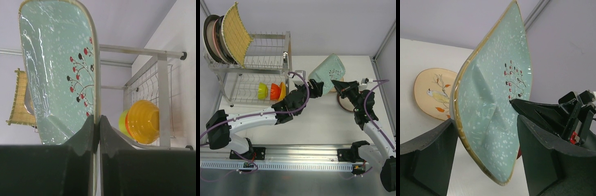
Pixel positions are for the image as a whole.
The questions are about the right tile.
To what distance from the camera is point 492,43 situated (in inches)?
7.45

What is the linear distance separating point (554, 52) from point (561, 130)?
53.3 centimetres

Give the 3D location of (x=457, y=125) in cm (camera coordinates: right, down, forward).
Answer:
(-3.1, 2.1, 12.1)

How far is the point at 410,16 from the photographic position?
53.3cm

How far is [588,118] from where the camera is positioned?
0.810 feet

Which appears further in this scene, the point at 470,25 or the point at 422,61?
the point at 470,25

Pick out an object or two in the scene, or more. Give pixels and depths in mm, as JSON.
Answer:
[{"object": "teal dish", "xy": [488, 102], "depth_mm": 173}]

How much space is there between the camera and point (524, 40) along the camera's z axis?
265 millimetres

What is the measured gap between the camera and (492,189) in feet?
1.388

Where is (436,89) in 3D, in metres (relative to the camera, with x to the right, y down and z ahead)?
(-0.197, -0.028, 0.503)

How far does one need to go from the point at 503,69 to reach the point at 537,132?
0.448 feet

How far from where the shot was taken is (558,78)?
675 millimetres

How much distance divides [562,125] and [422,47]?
571mm

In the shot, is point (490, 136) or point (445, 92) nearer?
point (490, 136)

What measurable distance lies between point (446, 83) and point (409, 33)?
248 millimetres

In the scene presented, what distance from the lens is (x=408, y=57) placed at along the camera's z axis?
0.526 meters

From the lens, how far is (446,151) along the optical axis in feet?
0.350

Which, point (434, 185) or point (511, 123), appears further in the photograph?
point (511, 123)
